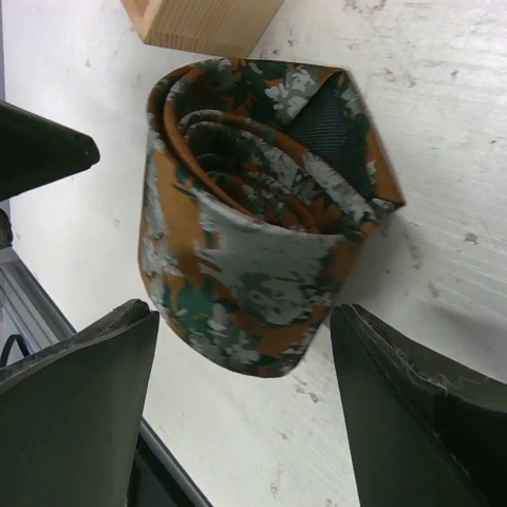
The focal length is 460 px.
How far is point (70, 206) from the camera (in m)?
0.409
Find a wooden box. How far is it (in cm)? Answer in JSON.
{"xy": [212, 26], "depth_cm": 18.5}
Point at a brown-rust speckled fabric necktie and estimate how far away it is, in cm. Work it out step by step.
Position in the image: (271, 192)
Edges: (261, 376), (281, 62)
Apparent size = √((281 - 261)² + (376 - 62)²) = 315 px
Actual size ≈ 12.0 cm
Distance = focal length × actual size / apparent size = 460 × 12.0 / 315 = 17.5 cm
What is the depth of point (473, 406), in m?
0.063
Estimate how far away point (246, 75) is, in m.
0.181
